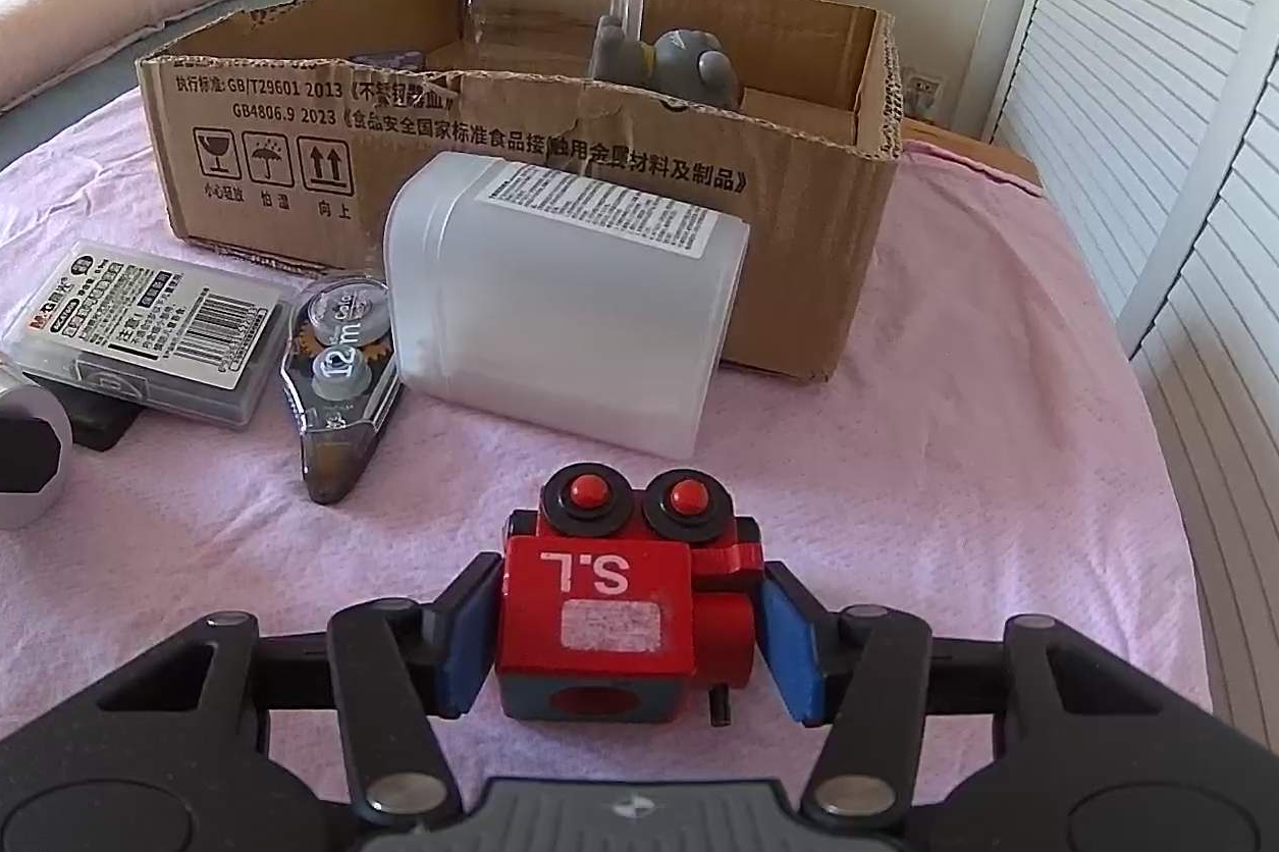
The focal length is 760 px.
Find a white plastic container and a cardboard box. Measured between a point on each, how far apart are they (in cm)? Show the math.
White plastic container: pixel (553, 300), depth ≈ 17.2 cm
Cardboard box: pixel (287, 148), depth ≈ 21.4 cm
Difference across the image ≈ 10.8 cm
Depth difference = 21.4 − 17.2 = 4.2 cm
Total distance = √(difference across the image² + depth difference²) = √(10.8² + 4.2²) = 11.6 cm
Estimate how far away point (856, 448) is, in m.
0.21
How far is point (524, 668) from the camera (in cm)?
11.6
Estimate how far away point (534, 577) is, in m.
0.13
